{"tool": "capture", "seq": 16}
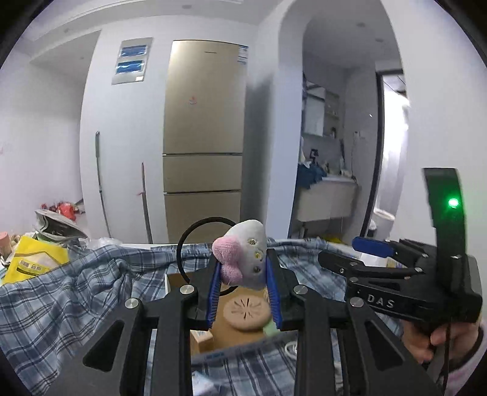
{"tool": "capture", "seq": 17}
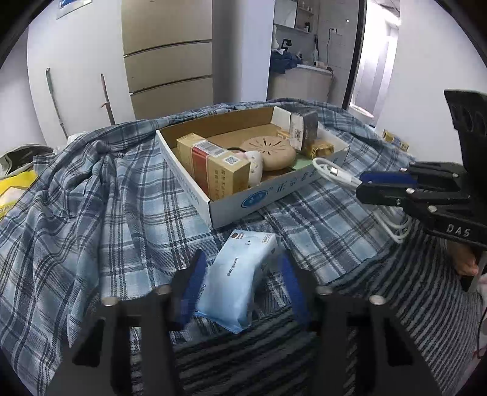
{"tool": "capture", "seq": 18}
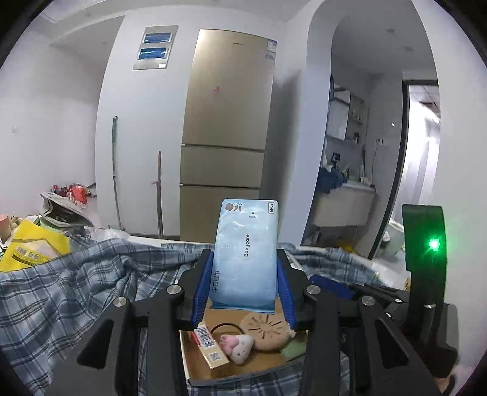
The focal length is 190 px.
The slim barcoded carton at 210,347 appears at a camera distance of 165 mm.
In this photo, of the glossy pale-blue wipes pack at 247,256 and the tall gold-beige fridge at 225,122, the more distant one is the tall gold-beige fridge.
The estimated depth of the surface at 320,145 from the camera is 1295 mm.
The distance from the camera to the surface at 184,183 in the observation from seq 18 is 1115 mm.
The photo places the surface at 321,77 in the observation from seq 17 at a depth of 1378 mm.
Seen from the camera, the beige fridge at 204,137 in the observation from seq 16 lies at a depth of 1103 mm.
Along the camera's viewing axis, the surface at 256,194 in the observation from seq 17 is 173 mm out.
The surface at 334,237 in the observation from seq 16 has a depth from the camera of 2229 mm.
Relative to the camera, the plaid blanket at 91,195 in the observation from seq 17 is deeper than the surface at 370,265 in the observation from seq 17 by 32 mm.
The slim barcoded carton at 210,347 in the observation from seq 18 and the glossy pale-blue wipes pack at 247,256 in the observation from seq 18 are 149 mm apart.
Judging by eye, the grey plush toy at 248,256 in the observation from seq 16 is 110 mm from the camera.
